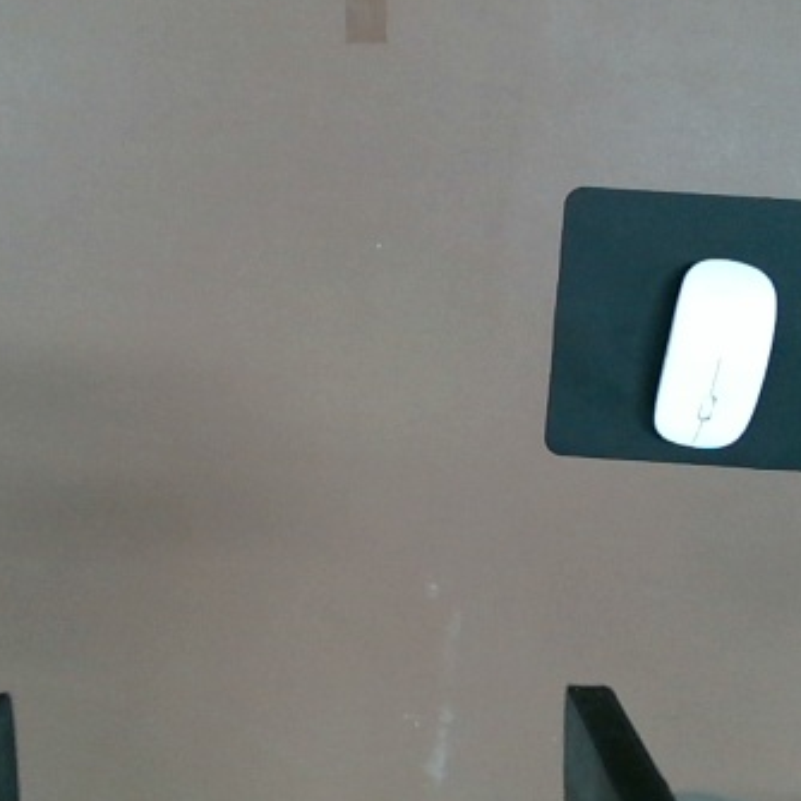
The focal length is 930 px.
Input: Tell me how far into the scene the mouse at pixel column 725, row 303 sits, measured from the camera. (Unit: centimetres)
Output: Roughly 53.6 centimetres.
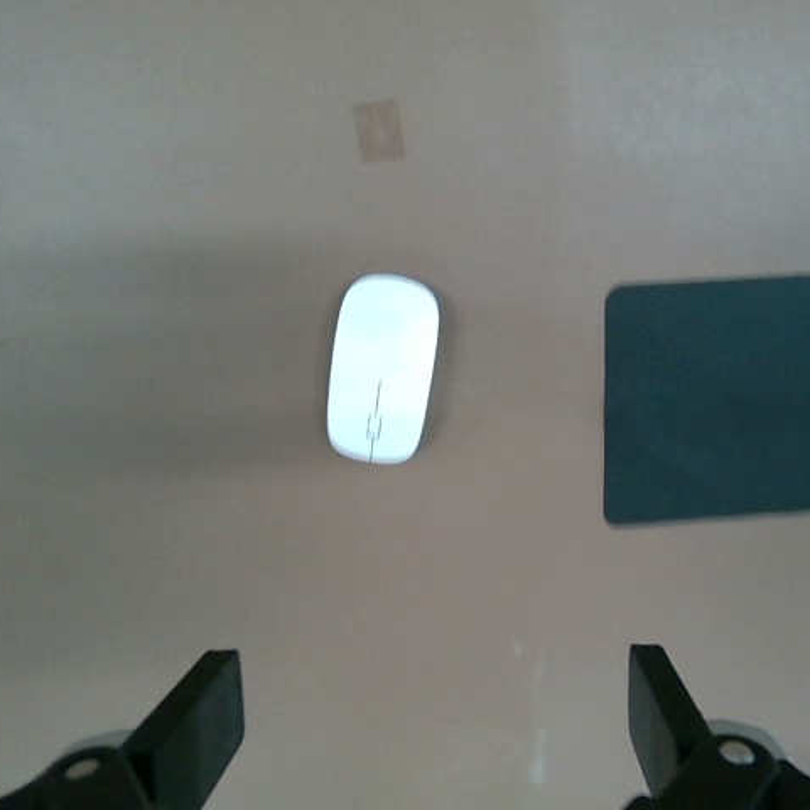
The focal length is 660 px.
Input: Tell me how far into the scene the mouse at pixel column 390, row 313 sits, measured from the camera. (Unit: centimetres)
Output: Roughly 37.3 centimetres.
